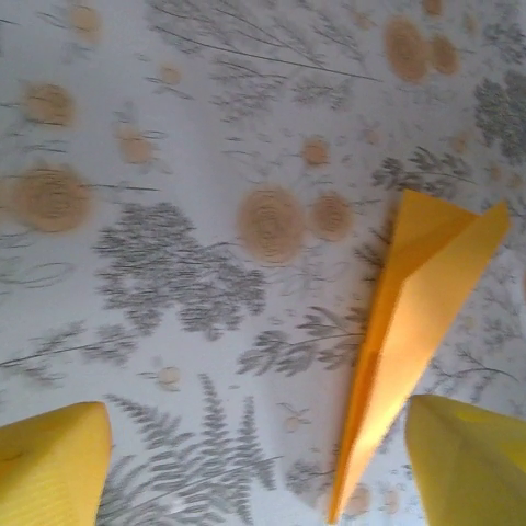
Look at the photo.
In the approach direction, what's the distance between the fingertips and the paper at (x=444, y=246)? Roughly is fine. -> 157 mm
Operator check: the paper at (x=444, y=246) left or right of TCP? -> Right
